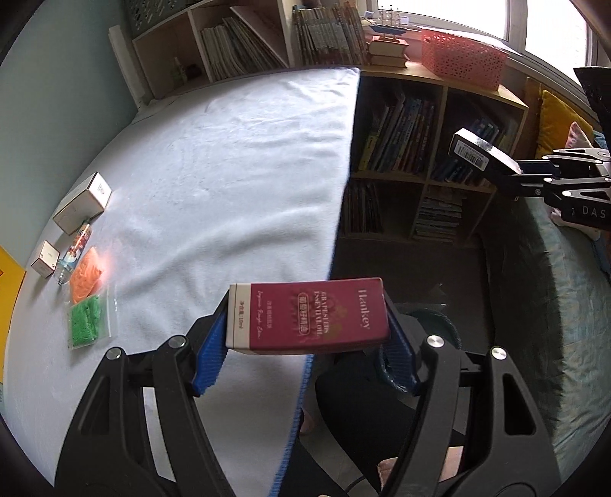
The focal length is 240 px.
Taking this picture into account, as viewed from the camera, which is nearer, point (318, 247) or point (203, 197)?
point (318, 247)

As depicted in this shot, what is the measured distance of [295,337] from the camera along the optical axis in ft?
0.279

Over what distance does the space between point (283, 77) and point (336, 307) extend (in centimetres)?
52.8

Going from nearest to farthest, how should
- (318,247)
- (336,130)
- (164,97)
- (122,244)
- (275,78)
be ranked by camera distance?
1. (318,247)
2. (122,244)
3. (336,130)
4. (275,78)
5. (164,97)

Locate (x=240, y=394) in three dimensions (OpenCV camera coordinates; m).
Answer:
(-0.040, 0.093, 0.114)

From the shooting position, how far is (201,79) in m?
0.639

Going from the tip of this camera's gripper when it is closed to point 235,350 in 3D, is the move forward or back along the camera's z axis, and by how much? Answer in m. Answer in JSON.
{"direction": "back", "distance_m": 0.047}

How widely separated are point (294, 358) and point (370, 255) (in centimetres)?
93.1

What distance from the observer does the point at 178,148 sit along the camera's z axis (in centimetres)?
30.3

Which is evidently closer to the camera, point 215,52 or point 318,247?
point 318,247

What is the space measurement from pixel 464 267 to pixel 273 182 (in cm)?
102.1

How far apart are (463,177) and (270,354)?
0.853 m

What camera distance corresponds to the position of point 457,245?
3.159 ft

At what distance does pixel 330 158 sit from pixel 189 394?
227 mm

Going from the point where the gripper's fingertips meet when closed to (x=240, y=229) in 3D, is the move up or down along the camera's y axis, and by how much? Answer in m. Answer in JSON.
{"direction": "up", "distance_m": 0.042}

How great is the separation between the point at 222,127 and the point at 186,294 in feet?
0.874

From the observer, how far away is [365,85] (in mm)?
654

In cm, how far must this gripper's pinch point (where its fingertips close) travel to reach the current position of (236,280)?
5.9

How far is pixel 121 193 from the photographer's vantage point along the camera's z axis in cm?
26.6

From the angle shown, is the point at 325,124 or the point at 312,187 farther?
the point at 325,124

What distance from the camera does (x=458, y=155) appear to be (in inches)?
6.57

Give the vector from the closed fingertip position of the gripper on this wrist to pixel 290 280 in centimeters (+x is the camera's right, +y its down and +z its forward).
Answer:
(-1.1, -0.7, 2.6)

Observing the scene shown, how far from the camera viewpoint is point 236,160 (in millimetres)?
252

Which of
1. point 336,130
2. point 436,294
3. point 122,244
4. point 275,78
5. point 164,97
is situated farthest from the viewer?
point 436,294

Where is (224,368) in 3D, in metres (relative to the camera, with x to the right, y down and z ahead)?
(-0.052, 0.081, 0.124)

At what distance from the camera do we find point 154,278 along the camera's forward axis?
0.170 meters

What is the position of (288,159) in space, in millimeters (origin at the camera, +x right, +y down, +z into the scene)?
(-20, -83, 237)
